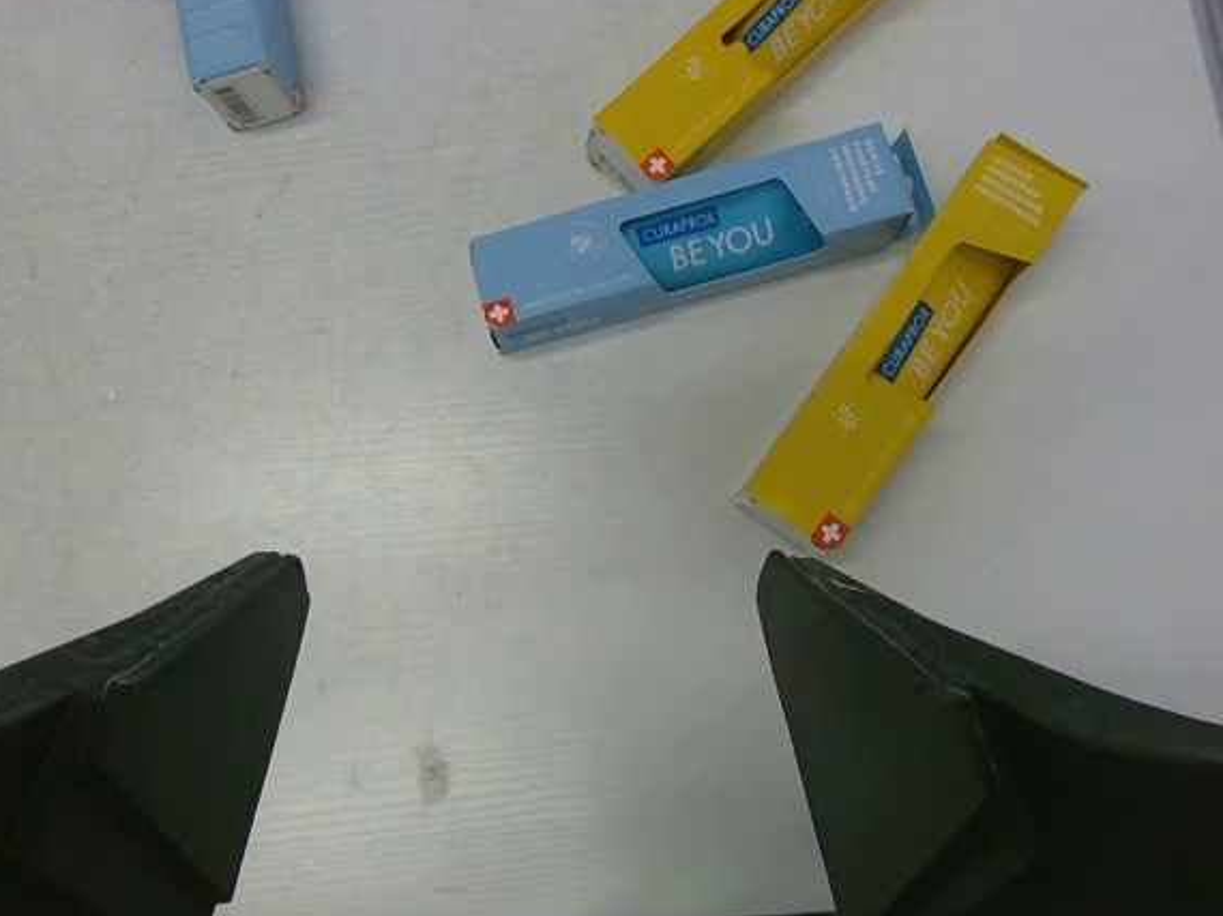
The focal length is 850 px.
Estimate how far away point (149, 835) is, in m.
0.095
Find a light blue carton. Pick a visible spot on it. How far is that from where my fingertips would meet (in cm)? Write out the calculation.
Where the fingertips would meet: at (515, 558), depth ≈ 14.9 cm
Light blue carton: at (698, 241), depth ≈ 31.1 cm
Forward = object depth - fingertip depth = 31.1 - 14.9 = 16.2 cm
Right of the fingertips ≈ 6.4 cm
Down from the fingertips ≈ -9.6 cm
Total distance = √(forward² + right² + down²) = √(16.2² + 6.4² + (-9.6)²) = 19.9 cm
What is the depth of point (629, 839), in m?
0.305
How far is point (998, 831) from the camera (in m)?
0.075
